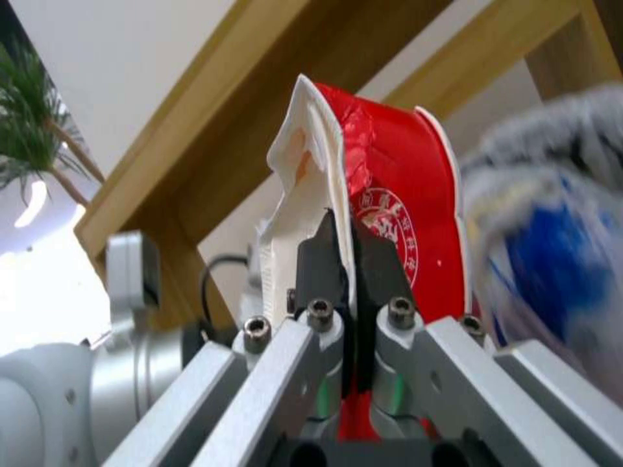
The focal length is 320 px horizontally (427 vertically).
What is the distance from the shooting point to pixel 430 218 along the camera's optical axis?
151mm

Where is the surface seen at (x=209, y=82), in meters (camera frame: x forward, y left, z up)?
(0.694, 0.226, 0.247)

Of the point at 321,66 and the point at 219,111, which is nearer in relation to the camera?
the point at 219,111

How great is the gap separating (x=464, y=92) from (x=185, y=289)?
1054 mm

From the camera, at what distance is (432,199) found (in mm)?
153

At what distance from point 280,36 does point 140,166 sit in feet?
1.42

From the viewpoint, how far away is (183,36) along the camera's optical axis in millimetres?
1297

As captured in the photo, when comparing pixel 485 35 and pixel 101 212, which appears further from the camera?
pixel 101 212

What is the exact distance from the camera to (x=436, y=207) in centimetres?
15.2

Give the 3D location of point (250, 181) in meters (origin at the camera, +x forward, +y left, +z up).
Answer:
(1.123, 0.219, 0.132)

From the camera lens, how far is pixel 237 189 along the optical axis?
45.39 inches

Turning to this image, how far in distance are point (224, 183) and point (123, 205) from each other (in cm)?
36.8

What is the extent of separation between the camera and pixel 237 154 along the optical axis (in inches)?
43.12

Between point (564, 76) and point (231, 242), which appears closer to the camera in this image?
point (564, 76)

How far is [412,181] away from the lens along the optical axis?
152 millimetres

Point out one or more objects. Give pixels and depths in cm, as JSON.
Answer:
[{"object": "cup", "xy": [389, 214], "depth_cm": 14.7}]

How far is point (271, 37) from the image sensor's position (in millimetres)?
654

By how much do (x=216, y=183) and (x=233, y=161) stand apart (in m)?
0.10
